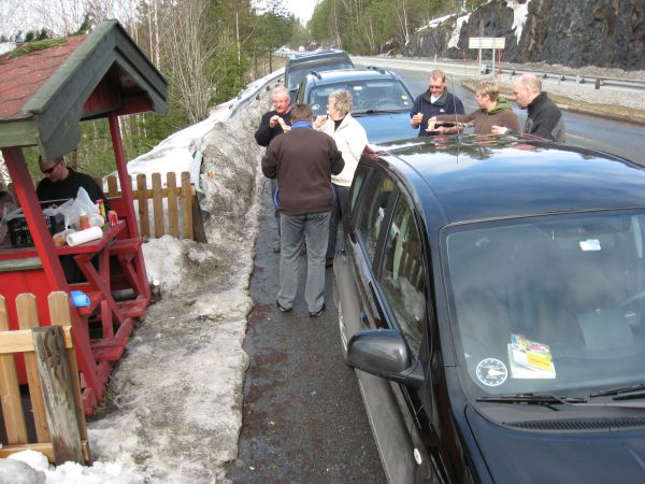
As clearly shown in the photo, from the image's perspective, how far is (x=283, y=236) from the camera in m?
5.56

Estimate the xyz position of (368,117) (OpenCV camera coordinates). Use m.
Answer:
(0.70, -1.91, 9.04)

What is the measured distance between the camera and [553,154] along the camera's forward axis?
3367 millimetres

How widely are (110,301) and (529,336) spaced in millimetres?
3573

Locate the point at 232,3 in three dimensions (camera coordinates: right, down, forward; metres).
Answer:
(-4.95, -13.14, 32.38)

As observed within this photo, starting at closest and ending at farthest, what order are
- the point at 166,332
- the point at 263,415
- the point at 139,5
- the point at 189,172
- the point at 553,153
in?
the point at 553,153, the point at 263,415, the point at 166,332, the point at 189,172, the point at 139,5

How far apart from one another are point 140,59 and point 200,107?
55.2 feet

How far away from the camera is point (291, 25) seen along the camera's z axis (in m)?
61.8

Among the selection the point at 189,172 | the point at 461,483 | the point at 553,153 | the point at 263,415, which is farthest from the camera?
the point at 189,172

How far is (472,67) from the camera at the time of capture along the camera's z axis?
43.9m

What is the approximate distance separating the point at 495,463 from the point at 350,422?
2046 mm

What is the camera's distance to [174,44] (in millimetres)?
20203

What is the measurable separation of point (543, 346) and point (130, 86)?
15.1ft

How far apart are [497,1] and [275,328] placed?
173 ft

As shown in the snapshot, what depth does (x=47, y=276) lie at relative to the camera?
3.96 meters

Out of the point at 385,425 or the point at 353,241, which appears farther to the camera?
the point at 353,241

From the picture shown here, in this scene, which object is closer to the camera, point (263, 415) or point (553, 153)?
point (553, 153)

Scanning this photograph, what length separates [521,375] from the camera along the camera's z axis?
90.1 inches

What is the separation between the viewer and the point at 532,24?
44.1m

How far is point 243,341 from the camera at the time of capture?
5.10 metres

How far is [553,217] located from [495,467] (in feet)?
3.98

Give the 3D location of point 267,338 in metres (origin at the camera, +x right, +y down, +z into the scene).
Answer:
(-0.49, 0.85, 5.19)

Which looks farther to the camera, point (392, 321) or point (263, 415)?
point (263, 415)
